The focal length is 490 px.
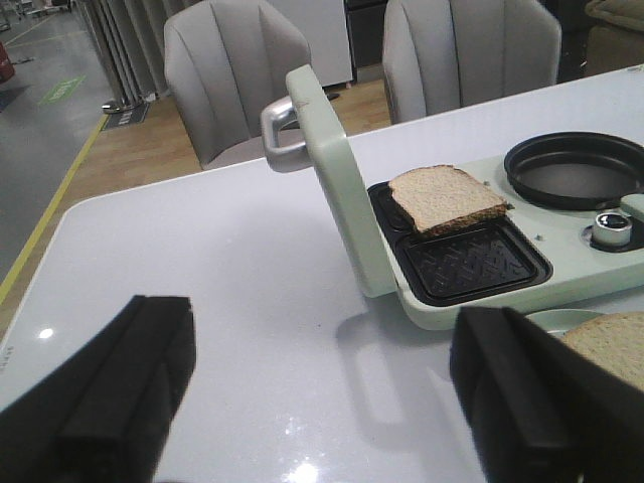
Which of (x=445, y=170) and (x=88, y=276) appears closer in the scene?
(x=445, y=170)

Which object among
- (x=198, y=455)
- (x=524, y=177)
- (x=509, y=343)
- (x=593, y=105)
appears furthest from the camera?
(x=593, y=105)

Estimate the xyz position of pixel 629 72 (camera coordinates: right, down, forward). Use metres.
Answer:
(0.602, -0.287, 0.977)

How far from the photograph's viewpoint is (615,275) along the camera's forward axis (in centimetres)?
47.0

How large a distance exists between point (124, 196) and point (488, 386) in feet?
2.966

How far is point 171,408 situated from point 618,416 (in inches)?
2.88

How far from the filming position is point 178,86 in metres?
1.539

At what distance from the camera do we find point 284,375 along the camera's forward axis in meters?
0.500

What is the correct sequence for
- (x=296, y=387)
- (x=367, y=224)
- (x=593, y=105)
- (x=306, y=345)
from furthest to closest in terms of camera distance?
(x=593, y=105)
(x=306, y=345)
(x=296, y=387)
(x=367, y=224)

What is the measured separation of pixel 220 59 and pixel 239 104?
15.9 cm

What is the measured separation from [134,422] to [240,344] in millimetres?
489

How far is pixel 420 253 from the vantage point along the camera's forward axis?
1.769ft

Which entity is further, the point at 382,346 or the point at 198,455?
the point at 382,346

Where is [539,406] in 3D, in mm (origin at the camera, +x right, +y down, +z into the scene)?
(34, 30, 79)

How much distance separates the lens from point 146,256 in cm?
72.5

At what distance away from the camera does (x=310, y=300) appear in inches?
23.08

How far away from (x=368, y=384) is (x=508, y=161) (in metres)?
0.333

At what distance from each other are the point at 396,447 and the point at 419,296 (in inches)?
5.36

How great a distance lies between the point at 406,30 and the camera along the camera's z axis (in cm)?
132.8

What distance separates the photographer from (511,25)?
133.3 centimetres

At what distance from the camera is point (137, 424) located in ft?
0.244

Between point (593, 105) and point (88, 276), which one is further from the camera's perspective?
point (593, 105)

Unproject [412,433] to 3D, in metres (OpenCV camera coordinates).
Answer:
(0.076, 0.184, 0.426)
